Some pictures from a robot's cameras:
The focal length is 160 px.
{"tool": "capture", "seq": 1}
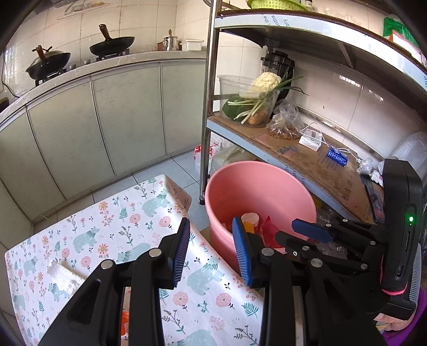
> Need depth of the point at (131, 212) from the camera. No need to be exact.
11 inches
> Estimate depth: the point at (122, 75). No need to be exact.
25 inches
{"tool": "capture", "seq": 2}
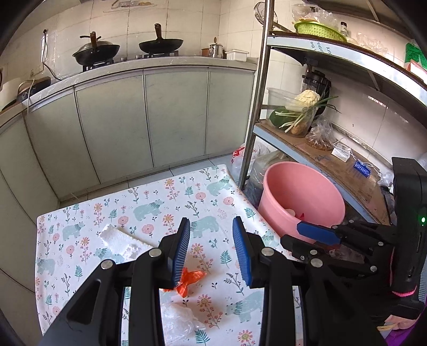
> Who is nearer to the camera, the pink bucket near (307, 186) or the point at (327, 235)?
The point at (327, 235)
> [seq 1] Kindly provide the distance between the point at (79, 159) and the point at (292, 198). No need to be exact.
40 inches
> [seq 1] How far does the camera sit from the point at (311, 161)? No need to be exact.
15 inches
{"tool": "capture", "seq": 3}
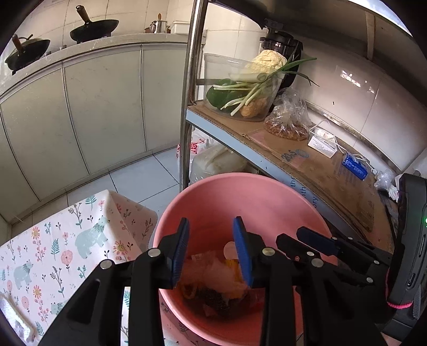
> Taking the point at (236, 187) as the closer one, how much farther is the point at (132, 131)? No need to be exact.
23 inches
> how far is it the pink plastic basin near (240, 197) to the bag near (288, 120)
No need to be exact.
9 inches
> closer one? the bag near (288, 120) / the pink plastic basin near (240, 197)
The pink plastic basin
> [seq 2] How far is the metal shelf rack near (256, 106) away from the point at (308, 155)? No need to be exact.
12 inches
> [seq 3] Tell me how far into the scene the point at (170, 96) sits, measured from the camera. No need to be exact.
33 inches
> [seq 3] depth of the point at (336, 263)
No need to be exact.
6 inches
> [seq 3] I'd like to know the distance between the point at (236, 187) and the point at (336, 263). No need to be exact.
7 inches
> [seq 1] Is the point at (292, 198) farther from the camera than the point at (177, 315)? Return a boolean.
True
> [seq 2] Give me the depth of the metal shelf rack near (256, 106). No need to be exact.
24 inches
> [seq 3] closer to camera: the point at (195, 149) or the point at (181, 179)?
The point at (181, 179)
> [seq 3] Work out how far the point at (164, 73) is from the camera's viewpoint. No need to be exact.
28 inches
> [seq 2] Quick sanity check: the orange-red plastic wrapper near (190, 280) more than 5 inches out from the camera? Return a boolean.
True
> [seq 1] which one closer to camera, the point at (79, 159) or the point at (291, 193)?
The point at (291, 193)
